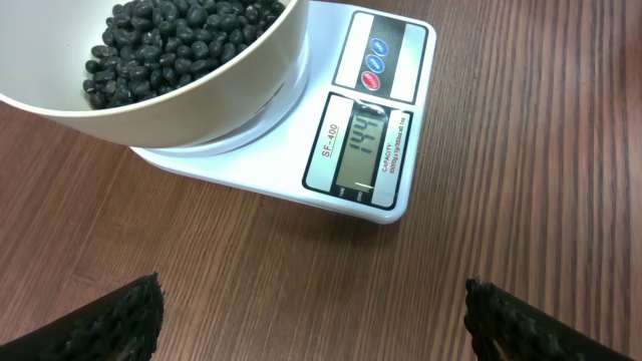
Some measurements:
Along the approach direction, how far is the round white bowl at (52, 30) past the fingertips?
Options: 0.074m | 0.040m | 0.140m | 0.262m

0.140m

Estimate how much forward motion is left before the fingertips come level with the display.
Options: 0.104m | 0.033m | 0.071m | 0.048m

0.104m

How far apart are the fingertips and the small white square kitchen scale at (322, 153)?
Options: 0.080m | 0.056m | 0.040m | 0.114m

0.114m

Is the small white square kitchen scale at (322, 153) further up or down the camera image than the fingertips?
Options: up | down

up

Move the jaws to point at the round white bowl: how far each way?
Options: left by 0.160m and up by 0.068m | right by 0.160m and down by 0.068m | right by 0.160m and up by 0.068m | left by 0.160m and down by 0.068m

left by 0.160m and up by 0.068m

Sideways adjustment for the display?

Right by 0.020m

